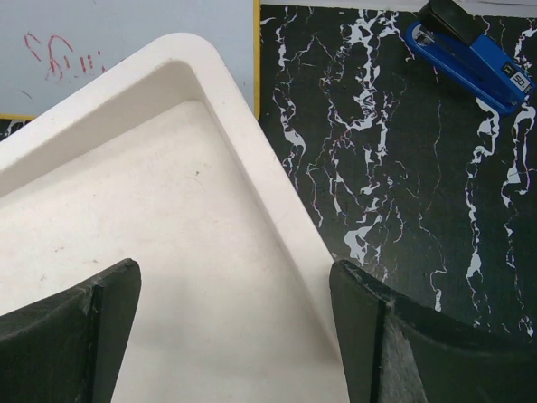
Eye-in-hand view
1. From the jaws, how far left or right is the blue stapler?
Right: 22.4cm.
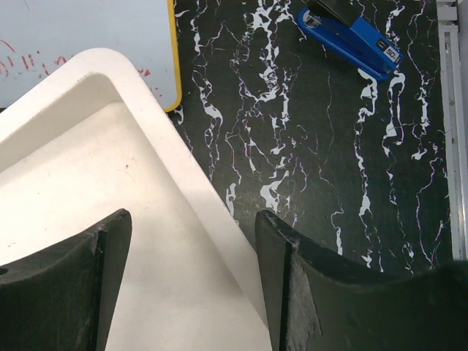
2. From the jaws, how far left or right is the blue stapler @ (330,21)?
Right: 17.6cm.
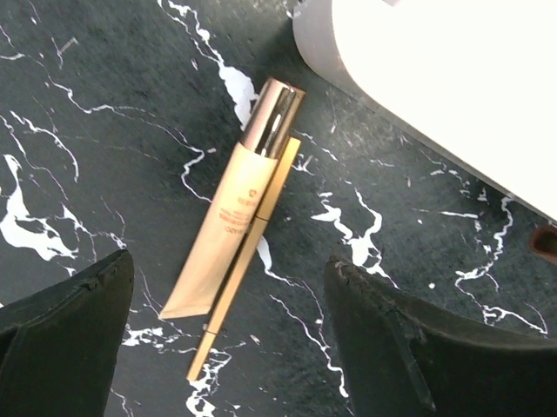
3. From the jaws, how far left or right is the gold-tan tube @ (262,145)?
Right: 1.4cm.
